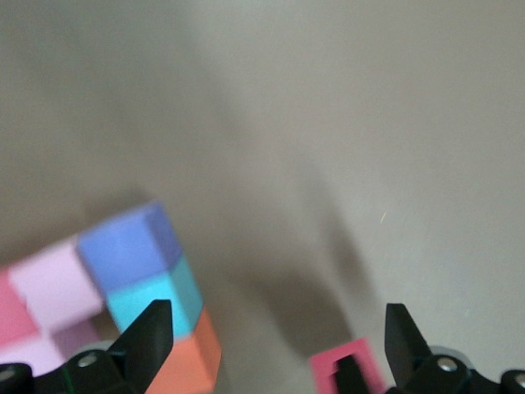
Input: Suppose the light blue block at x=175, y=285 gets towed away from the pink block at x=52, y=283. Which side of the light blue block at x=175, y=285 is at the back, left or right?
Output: Left.
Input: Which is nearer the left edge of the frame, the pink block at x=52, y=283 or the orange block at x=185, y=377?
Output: The pink block.
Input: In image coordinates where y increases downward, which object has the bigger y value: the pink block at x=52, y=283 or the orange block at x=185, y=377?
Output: The orange block.
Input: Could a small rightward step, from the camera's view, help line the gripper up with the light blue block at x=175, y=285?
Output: No.
